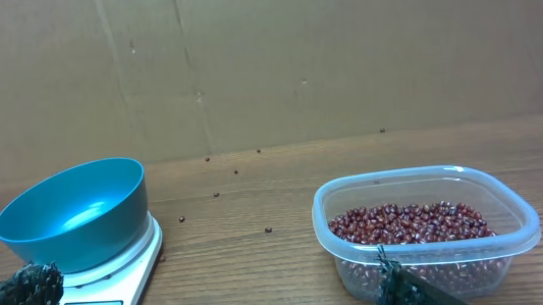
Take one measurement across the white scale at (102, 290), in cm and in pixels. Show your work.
True size ~ 7.1 cm
Edge pixels: (78, 272), (141, 298)
Apparent size = sqrt((141 - 78)**2 + (298 - 272)**2) = 68 px
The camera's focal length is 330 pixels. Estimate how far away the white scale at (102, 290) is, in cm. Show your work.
Depth = focal length * true size / apparent size = 330 * 7.1 / 68 = 34.5 cm
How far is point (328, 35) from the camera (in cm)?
53.1
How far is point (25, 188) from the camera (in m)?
0.71
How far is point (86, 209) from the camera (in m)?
0.45
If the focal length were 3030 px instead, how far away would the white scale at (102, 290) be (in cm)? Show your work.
Depth = focal length * true size / apparent size = 3030 * 7.1 / 68 = 316.4 cm
